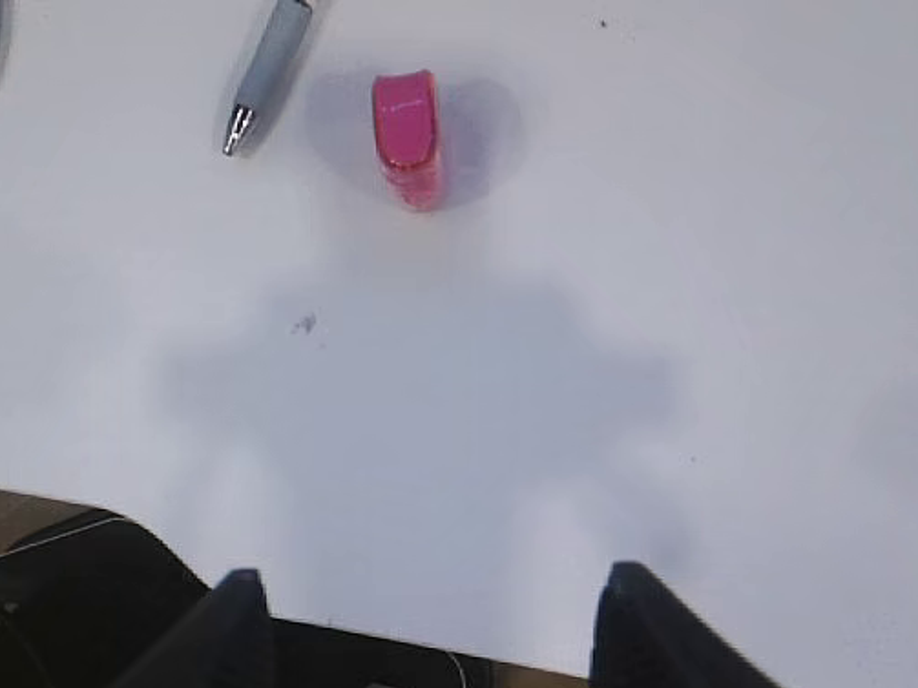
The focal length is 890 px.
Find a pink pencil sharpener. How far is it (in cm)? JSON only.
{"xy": [407, 132], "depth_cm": 26.3}
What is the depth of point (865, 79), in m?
0.29
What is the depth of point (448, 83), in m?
0.30
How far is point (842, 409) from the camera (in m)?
0.28
